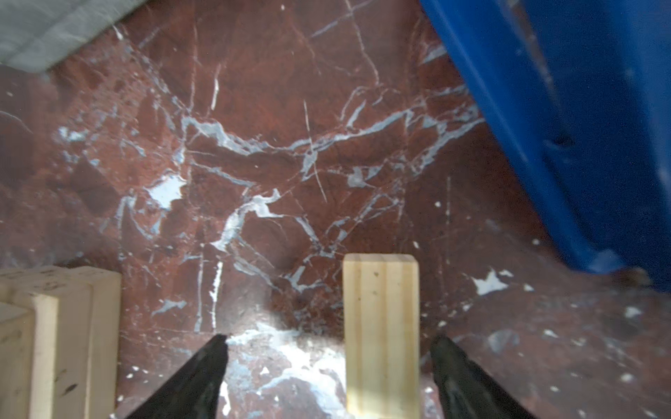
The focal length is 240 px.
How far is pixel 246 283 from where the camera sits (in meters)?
0.117

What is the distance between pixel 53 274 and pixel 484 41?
21.9 centimetres

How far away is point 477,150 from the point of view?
98 millimetres

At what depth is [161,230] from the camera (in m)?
0.124

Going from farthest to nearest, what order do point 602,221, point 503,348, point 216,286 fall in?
point 216,286
point 503,348
point 602,221

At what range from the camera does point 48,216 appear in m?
0.135

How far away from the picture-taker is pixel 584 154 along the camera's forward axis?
7.1 cm

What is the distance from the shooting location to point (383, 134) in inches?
4.08

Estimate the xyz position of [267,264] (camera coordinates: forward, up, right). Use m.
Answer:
(0.115, -0.024, -0.029)

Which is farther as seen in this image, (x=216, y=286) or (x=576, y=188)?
(x=216, y=286)

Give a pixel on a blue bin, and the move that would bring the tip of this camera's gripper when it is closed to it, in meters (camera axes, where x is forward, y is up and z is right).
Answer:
[581, 126], offset (-0.027, 0.073, 0.074)

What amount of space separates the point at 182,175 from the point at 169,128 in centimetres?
2.3

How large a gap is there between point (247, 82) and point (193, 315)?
0.372 ft

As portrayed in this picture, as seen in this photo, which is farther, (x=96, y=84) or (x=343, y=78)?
(x=96, y=84)

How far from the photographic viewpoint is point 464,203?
10.0 cm

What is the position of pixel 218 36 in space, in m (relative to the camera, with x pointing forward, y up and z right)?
(0.114, 0.079, -0.052)

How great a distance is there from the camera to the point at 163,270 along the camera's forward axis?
12.5cm

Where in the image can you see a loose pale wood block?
(381, 334)

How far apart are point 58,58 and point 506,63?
0.692 feet
